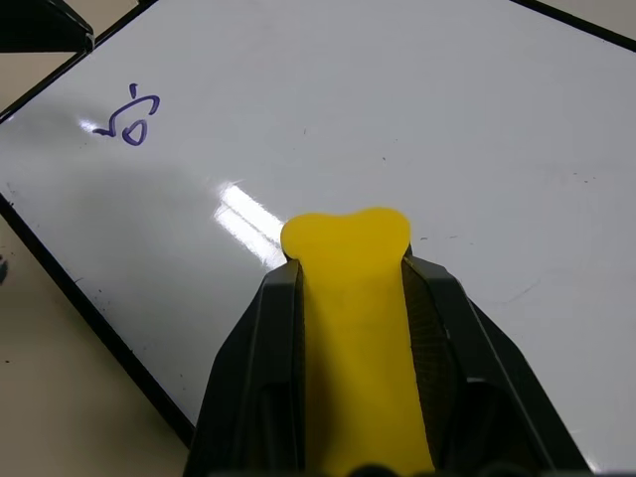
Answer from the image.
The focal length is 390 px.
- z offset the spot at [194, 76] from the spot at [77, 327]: 39 mm.
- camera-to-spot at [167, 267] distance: 137 mm.
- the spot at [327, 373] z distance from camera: 92 mm.
